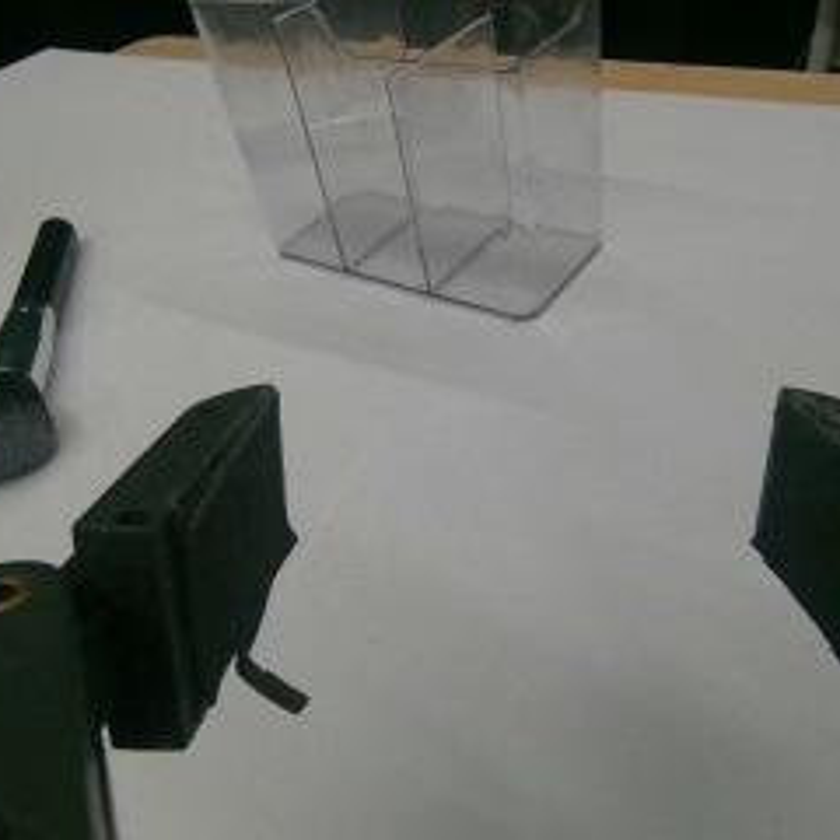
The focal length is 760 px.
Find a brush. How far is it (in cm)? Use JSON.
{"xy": [8, 376], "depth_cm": 24.2}
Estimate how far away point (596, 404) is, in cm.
22.9
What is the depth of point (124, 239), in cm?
35.0
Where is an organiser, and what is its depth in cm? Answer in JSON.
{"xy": [425, 148], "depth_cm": 23.4}
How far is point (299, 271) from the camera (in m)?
0.31
